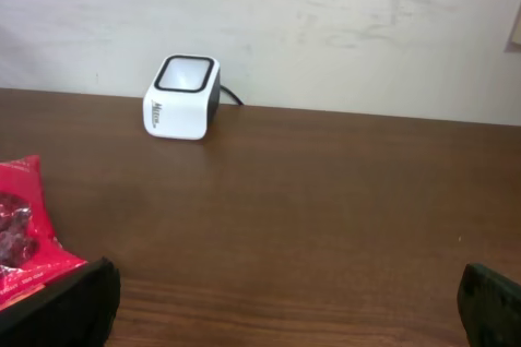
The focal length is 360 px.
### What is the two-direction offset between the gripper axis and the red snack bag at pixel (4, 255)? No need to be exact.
It's 21 cm left and 10 cm down in the gripper's frame.

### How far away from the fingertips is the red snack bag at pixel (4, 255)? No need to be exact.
26 cm in a straight line.

